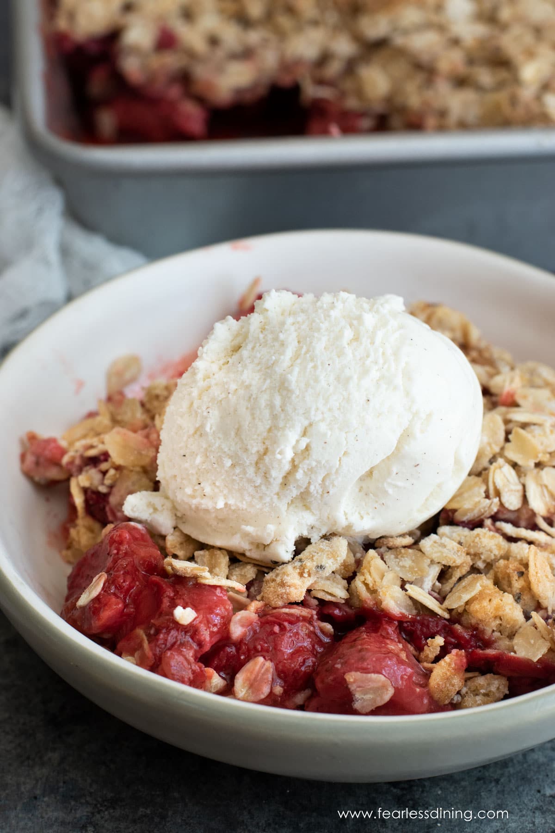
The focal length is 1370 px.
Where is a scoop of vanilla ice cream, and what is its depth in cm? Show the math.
Pixel: (318, 425)
Opposite edges: (158, 470), (475, 381)
Span in pixels = sqrt((475 - 158)^2 + (470 - 381)^2) = 329 px
Physical span ≈ 6.3 cm
Distance = focal length * physical span / span in pixels = 1370 * 6.3 / 329 = 26.2 cm
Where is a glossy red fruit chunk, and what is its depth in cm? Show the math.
Pixel: (372, 660)
Opposite edges: (317, 668), (427, 674)
Span in pixels = sqrt((427 - 317)^2 + (674 - 668)^2) = 110 px
Physical span ≈ 2.0 cm
Distance = focal length * physical span / span in pixels = 1370 * 2.0 / 110 = 24.9 cm
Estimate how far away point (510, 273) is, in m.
0.327
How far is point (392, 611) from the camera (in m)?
0.255
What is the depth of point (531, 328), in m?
0.326
